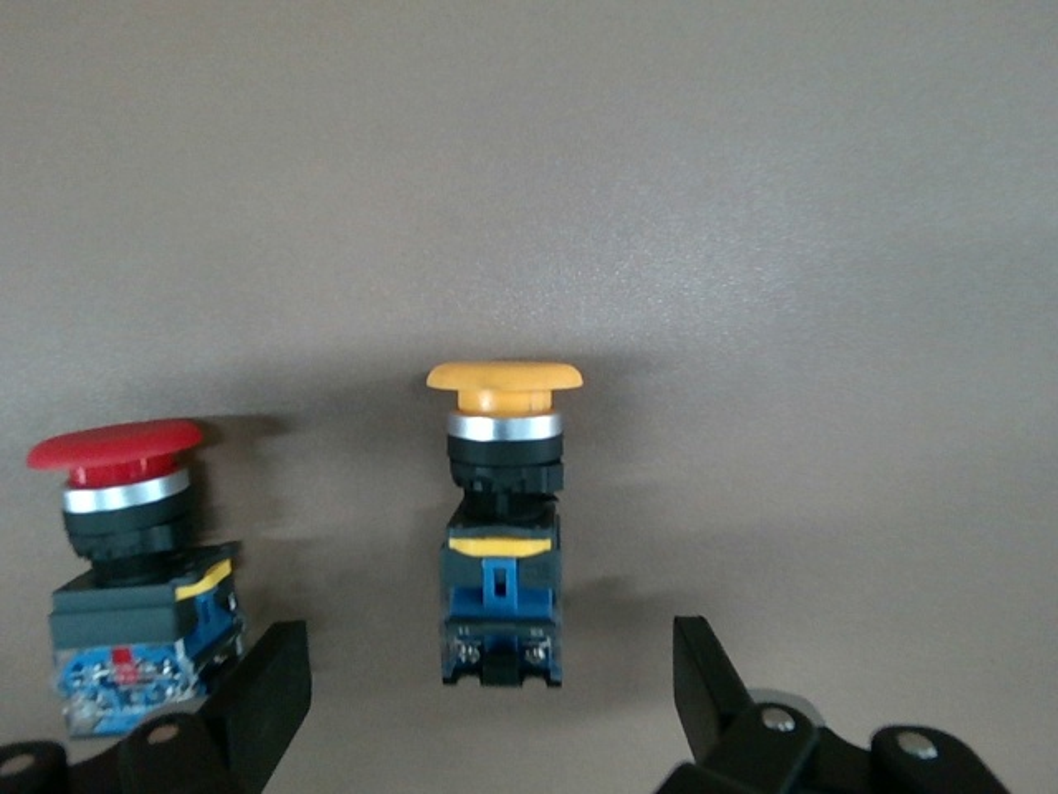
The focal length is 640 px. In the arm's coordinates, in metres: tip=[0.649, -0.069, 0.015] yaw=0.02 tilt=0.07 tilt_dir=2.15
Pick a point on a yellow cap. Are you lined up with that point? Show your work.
Yellow cap: at (493, 387)
Spot straight below the gripper: (490, 632)
Offset right in the picture ≈ 0.002 m
Offset up in the picture ≈ 0.063 m
Picture right, in the arm's axes = (cos(yaw), sin(yaw)) = (cos(0.02), sin(0.02)) = (1.000, 0.020)
Picture up, in the arm's axes = (-sin(yaw), cos(yaw)) = (-0.020, 1.000)
Move = offset right * picture right + offset up * picture up = 0.002 * (1.000, 0.020) + 0.063 * (-0.020, 1.000) = (0.001, 0.063) m
Goal = tip + move = (0.649, -0.069) + (0.001, 0.063) = (0.650, -0.006) m
Distance to move = sqrt(0.001^2 + 0.063^2) = 0.063 m
Lined up (within 0.02 m)? 0.063 >= 0.02, so no
